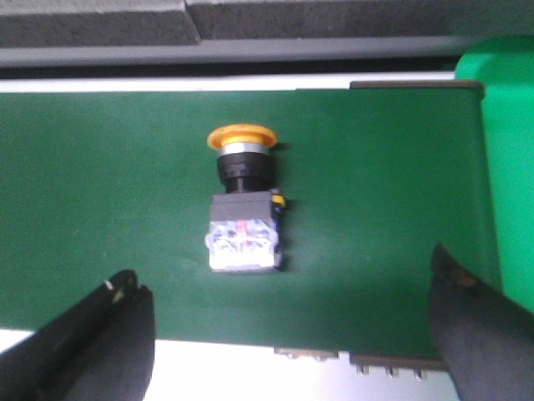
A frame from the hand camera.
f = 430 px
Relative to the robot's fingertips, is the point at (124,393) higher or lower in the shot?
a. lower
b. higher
a. lower
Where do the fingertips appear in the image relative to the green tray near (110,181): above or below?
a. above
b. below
b. below
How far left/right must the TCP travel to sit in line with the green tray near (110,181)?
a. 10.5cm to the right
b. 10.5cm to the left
b. 10.5cm to the left
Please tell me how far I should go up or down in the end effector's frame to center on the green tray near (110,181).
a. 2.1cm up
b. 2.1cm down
b. 2.1cm down
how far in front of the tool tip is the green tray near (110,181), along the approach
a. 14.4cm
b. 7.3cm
a. 14.4cm
